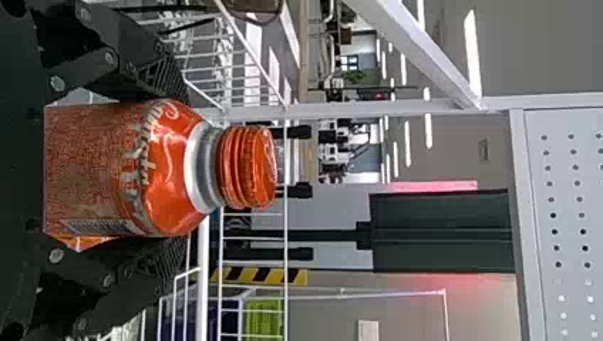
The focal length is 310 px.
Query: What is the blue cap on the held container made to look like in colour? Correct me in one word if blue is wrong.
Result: Orange
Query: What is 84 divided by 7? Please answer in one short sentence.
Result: 84 divided by 7 is 12.
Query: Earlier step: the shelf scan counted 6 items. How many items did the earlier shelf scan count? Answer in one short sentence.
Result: The earlier shelf scan counted 6 items.
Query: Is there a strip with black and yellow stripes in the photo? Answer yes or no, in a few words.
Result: Yes, there is one.
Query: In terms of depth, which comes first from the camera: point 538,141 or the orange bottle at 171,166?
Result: the orange bottle at 171,166
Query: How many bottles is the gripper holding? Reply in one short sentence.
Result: The gripper is holding one bottle.
